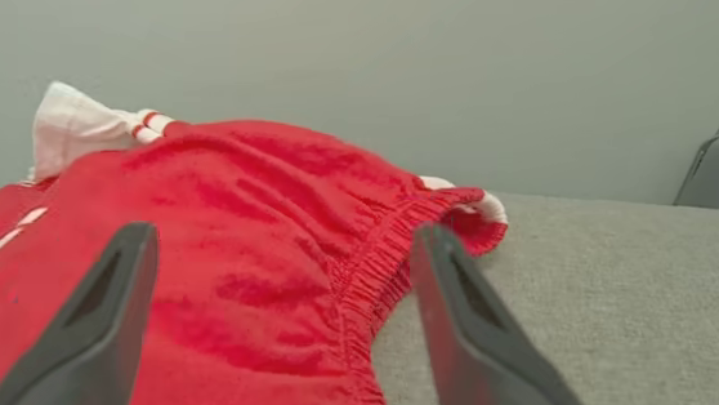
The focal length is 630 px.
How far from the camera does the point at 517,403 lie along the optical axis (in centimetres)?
7.6

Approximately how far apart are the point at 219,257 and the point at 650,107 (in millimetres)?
495

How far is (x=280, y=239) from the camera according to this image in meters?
0.218

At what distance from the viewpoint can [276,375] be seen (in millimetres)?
176

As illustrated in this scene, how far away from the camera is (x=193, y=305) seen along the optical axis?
0.183 metres

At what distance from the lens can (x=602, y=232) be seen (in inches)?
12.40

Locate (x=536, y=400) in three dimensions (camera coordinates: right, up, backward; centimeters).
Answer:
(2.0, -2.3, -7.6)

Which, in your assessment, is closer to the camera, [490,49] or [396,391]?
[396,391]

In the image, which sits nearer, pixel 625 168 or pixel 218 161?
pixel 218 161

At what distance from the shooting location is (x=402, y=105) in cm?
59.6

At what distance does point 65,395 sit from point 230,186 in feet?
0.549

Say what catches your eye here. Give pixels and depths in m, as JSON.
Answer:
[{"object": "garment", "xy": [267, 308], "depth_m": 0.200}]

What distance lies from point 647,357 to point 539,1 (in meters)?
0.352

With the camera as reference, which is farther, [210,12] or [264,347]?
[210,12]

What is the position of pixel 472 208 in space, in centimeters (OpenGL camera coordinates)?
(4.8, -0.2, -28.2)

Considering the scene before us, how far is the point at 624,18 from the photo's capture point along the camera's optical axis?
0.532 m

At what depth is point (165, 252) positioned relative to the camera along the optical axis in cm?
19.7

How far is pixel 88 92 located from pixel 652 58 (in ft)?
1.688
